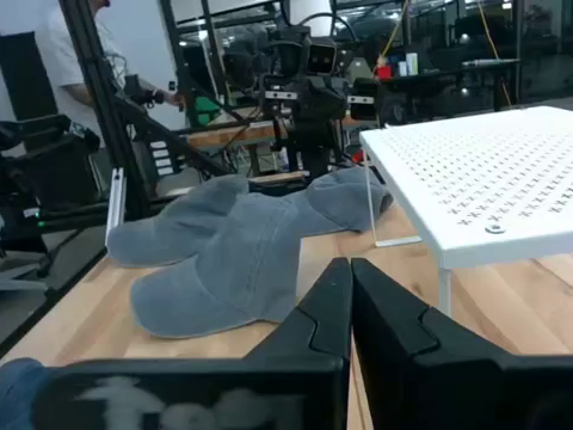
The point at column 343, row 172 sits 66.6 centimeters from the camera.
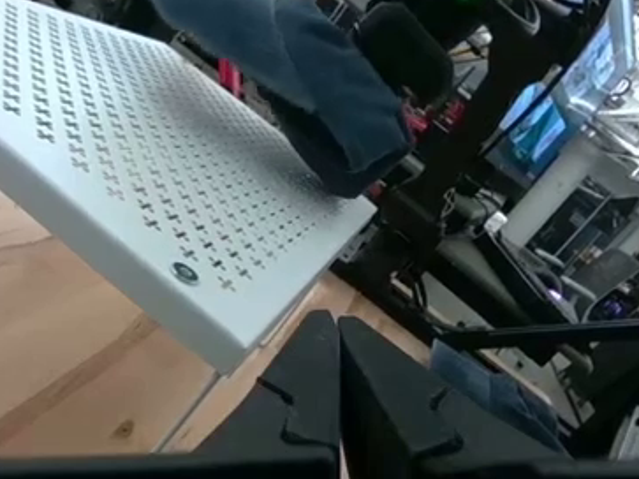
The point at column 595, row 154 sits 419.8 centimeters from the camera.
